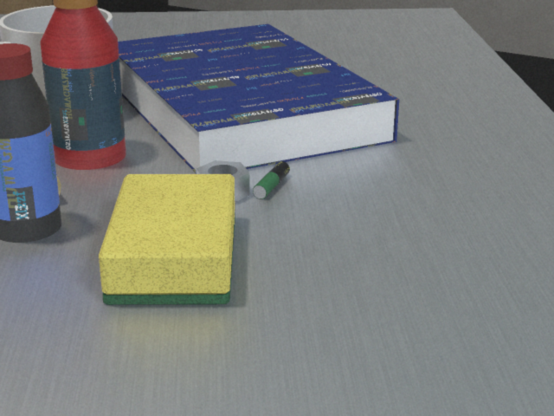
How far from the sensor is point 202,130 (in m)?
0.643

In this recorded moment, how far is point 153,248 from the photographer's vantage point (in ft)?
1.630

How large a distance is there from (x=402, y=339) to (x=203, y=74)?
35.1 centimetres

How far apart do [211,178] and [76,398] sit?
190 mm

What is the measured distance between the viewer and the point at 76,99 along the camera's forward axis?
2.117 feet

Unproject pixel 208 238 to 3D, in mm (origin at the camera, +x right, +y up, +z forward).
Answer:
(-38, -17, 507)

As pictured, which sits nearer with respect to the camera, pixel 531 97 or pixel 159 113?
pixel 159 113

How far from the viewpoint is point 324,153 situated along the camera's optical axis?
695 millimetres

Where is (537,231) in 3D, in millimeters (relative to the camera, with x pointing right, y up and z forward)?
(165, -15, 584)

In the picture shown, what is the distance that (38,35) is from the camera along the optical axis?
0.704 meters

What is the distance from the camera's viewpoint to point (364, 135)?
0.706 meters

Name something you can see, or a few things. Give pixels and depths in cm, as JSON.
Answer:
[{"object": "bottle", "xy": [83, 87], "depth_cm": 64.2}, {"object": "sponge", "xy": [170, 241], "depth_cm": 50.4}]

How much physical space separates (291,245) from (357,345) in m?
0.111

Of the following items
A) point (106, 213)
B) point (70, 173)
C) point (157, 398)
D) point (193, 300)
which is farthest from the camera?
point (70, 173)

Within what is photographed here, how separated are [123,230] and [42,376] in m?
0.101

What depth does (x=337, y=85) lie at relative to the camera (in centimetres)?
73.1

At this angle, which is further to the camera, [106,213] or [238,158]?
[238,158]

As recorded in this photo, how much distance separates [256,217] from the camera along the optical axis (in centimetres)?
60.0
